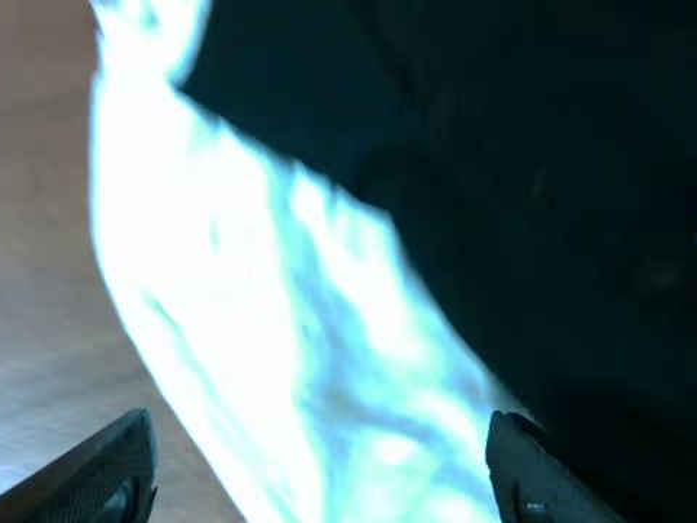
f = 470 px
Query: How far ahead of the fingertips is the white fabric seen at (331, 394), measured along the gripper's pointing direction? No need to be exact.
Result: That'd be 5 centimetres.
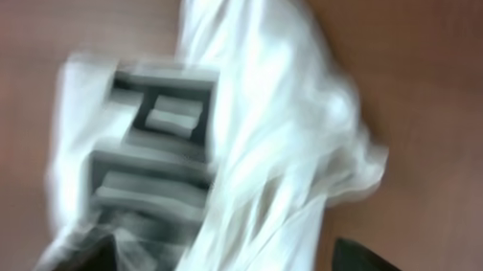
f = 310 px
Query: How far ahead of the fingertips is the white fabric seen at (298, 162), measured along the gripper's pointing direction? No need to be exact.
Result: That'd be 8 centimetres.
